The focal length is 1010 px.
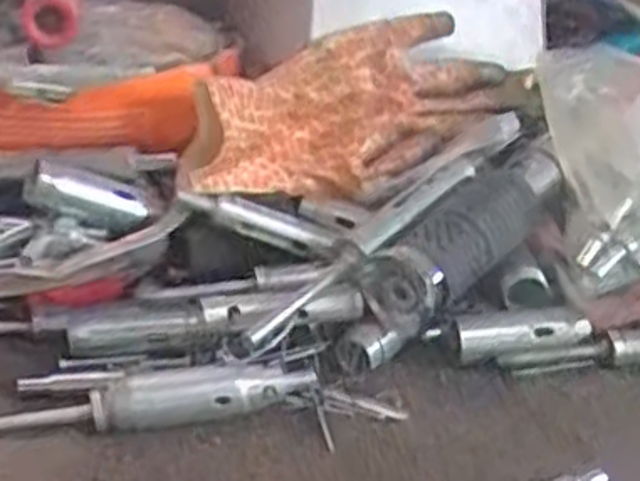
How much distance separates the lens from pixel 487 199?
531 mm

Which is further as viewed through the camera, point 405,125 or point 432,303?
point 405,125

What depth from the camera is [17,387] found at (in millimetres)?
491

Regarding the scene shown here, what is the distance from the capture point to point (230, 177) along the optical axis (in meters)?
0.552

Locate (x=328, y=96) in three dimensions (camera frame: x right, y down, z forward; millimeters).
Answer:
(5, -82, 577)

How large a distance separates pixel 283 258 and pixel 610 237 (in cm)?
17.3

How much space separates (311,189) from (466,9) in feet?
0.523

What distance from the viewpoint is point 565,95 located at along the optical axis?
580 millimetres

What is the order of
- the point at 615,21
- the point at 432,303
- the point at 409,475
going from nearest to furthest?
1. the point at 409,475
2. the point at 432,303
3. the point at 615,21

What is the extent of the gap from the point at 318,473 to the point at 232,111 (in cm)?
19.2

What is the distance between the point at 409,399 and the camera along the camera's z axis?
0.492 meters

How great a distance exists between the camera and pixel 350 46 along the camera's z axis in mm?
583

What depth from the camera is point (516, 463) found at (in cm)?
44.7

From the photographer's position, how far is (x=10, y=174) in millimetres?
548

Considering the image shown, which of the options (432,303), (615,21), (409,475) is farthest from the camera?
(615,21)

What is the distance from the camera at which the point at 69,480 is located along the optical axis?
0.431m

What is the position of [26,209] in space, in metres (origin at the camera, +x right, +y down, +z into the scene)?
(-0.151, -0.016, 0.526)

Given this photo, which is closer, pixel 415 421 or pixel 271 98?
pixel 415 421

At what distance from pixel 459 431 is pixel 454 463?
24 mm

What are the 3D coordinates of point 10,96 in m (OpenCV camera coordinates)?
(-0.163, -0.076, 0.540)

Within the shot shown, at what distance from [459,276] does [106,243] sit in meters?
0.179

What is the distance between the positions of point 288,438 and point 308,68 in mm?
222

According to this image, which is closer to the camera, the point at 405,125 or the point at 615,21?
the point at 405,125
